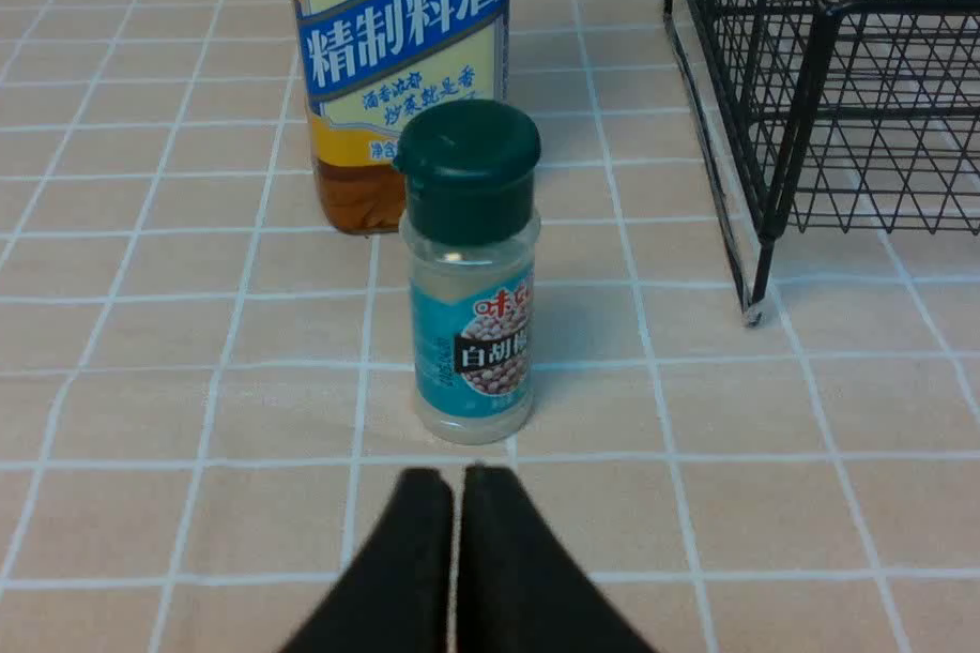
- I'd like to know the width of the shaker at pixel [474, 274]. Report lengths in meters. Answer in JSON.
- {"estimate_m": 0.033}
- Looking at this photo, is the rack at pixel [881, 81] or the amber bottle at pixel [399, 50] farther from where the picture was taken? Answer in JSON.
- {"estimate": "rack"}
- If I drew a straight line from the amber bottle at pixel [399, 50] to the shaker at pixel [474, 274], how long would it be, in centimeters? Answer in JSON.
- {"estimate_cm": 11.3}
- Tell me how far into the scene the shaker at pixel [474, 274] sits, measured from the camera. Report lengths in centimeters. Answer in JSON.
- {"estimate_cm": 25.3}
